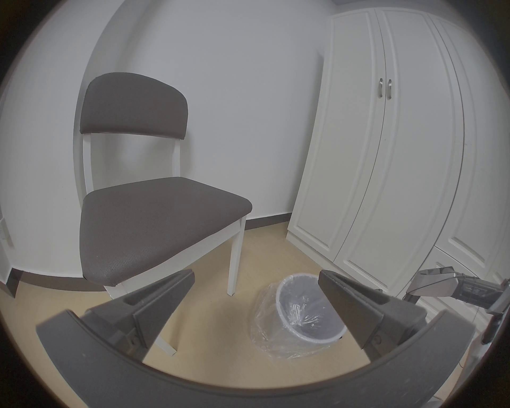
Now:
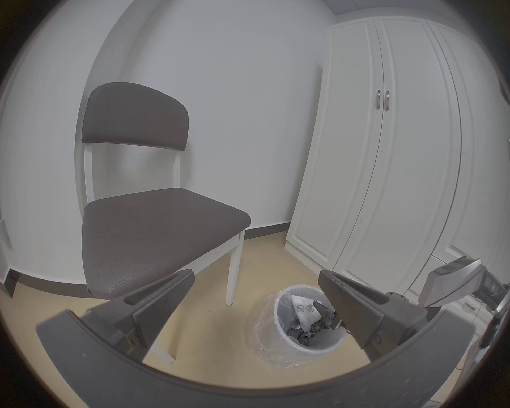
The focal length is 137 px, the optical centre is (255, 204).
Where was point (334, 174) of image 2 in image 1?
[336, 163]
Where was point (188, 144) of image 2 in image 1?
[187, 133]
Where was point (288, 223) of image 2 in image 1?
[289, 214]
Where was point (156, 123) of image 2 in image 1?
[155, 112]
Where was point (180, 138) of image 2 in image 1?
[179, 126]
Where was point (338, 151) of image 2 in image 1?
[340, 140]
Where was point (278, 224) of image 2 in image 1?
[280, 214]
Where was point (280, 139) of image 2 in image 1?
[281, 128]
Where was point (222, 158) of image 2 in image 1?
[222, 148]
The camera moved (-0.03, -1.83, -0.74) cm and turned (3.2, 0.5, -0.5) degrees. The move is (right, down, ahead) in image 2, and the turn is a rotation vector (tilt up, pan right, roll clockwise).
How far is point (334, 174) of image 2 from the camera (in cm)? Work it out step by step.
Same point in image 1: (336, 163)
Lens distortion: too large to triangulate
Depth by eye ≈ 68.2 cm
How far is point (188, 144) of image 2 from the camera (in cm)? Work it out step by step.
Same point in image 1: (187, 133)
Lens distortion: too large to triangulate
Depth by eye ≈ 60.4 cm
